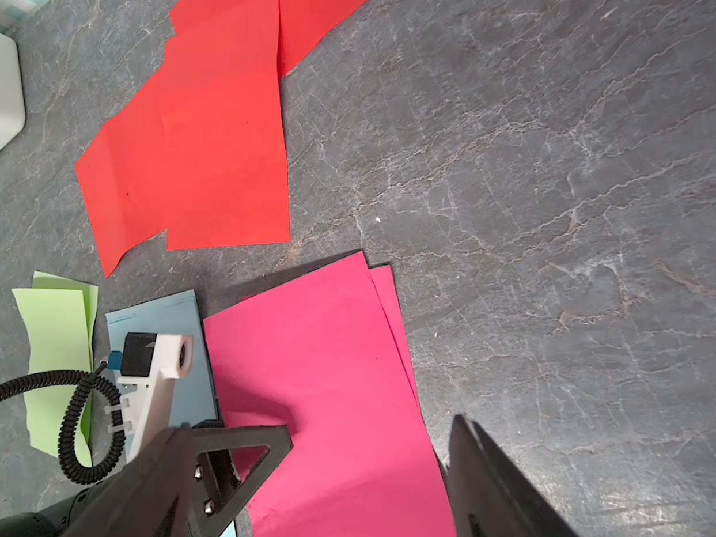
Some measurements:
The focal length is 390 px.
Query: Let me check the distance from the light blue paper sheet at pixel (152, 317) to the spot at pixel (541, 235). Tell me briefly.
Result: It's about 36.4 centimetres.
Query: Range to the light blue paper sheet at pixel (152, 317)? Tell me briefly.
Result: 39.1 centimetres.
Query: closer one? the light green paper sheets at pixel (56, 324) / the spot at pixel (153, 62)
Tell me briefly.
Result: That's the spot at pixel (153, 62).
